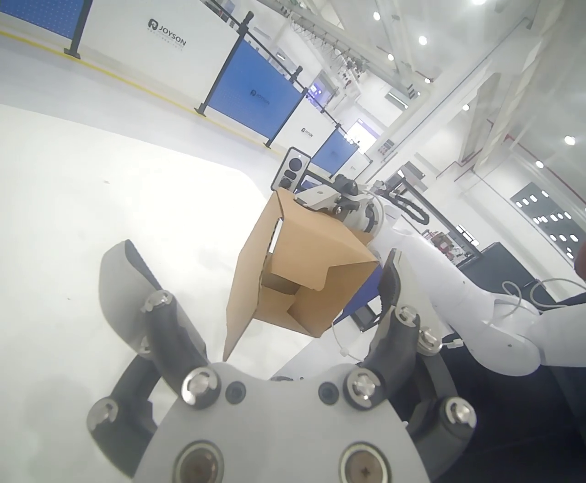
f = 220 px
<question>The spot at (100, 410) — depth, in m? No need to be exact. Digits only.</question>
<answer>0.06</answer>
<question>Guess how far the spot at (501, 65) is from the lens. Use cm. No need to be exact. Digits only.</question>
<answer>401</answer>
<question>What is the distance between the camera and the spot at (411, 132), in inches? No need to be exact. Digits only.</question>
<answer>203</answer>
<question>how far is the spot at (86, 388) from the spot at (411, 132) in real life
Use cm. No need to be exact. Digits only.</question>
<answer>655</answer>
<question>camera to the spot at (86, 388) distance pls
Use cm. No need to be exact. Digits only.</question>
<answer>19</answer>
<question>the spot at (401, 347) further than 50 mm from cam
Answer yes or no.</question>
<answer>Yes.</answer>
